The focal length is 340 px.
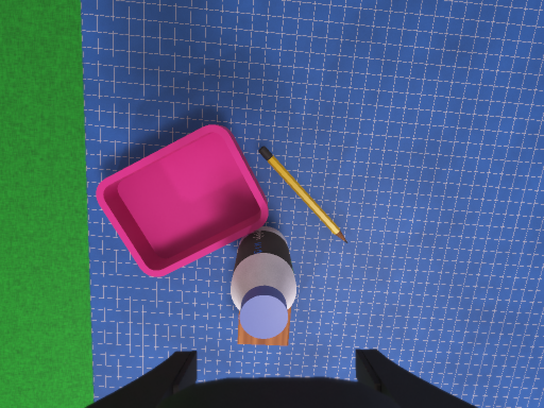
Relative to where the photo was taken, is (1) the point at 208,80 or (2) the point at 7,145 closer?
(1) the point at 208,80

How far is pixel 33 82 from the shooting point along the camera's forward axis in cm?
111.1

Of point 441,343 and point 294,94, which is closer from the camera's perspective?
point 294,94

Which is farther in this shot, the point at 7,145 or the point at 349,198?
the point at 7,145

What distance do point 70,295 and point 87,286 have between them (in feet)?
0.253

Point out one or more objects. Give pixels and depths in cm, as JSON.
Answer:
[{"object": "pencil", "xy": [301, 192], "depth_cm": 30.8}, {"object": "tray", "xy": [184, 201], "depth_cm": 31.1}, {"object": "bottle", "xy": [264, 283], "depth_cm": 22.4}]

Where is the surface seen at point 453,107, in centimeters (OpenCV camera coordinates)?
(16.1, -8.5, 30.3)

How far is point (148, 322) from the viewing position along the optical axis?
0.340 metres

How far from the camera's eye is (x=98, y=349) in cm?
34.5

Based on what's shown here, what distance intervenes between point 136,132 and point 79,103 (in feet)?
3.331

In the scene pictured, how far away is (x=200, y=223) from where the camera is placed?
31.6 cm

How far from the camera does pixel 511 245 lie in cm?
33.3

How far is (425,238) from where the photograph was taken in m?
0.329

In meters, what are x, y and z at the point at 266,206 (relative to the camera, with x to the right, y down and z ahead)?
(-0.005, 0.002, 0.286)

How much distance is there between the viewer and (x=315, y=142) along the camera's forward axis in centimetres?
30.6

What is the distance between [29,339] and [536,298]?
160.0 cm

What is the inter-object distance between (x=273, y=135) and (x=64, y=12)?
1142 mm

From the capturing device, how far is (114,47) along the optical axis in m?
0.284
